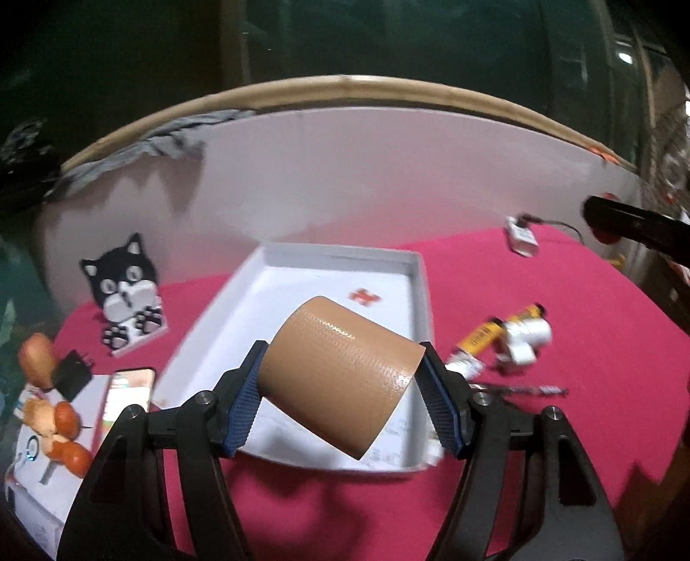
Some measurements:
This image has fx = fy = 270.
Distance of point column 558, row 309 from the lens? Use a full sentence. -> Point column 558, row 309 is at a depth of 30.6 centimeters.
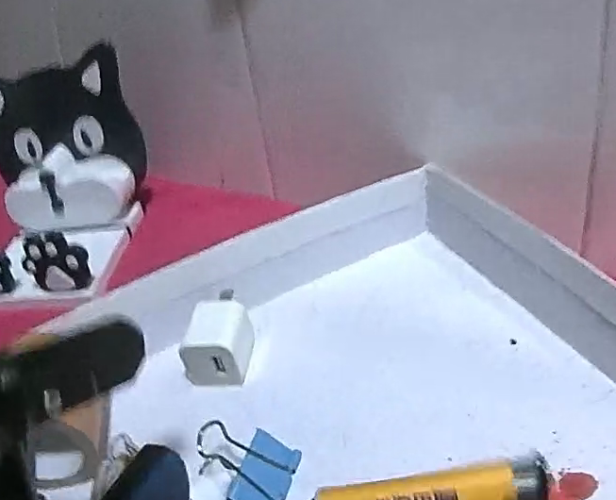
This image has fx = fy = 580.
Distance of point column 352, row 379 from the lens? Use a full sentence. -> Point column 352, row 379 is at a depth of 24.6 centimeters.
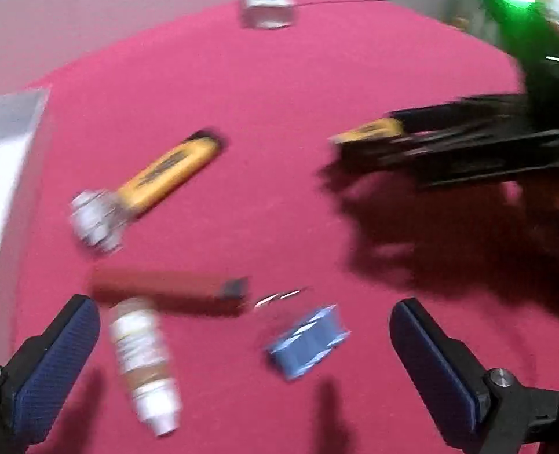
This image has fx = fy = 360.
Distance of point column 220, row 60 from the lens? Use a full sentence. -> Point column 220, row 60 is at a depth of 31.8 centimeters.
